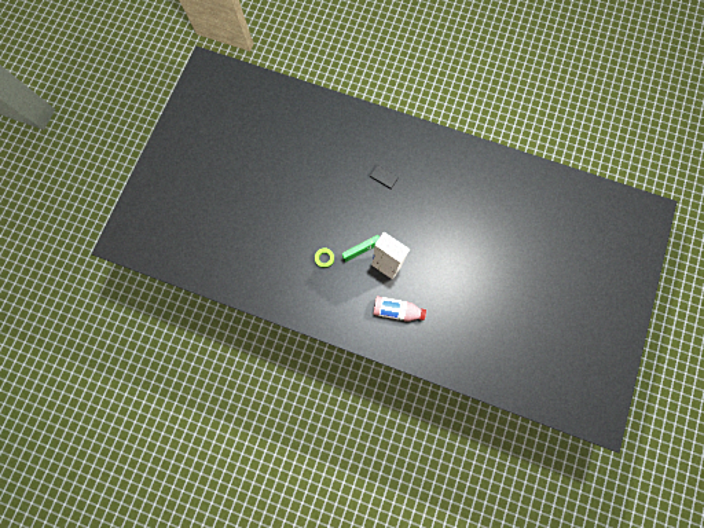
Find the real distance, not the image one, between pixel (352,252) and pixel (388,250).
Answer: around 19.8 centimeters
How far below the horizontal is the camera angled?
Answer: around 78°
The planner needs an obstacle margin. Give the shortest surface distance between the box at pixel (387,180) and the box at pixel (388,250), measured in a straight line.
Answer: around 19.8 centimeters
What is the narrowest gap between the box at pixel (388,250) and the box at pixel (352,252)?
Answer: around 2.5 centimeters
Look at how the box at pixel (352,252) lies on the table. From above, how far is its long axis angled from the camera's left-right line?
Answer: around 28°
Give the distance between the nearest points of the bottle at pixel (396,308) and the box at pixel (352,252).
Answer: around 12.8 centimeters
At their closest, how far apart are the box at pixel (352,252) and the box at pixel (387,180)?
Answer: around 15.8 centimeters
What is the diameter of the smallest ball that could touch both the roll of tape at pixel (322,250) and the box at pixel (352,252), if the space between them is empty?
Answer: around 2.4 centimeters
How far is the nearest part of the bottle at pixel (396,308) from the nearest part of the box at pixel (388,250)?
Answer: around 5.8 centimeters
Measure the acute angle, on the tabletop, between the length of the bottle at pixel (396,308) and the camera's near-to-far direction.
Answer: around 75°
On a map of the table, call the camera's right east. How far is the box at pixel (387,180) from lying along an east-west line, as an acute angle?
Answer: around 33°
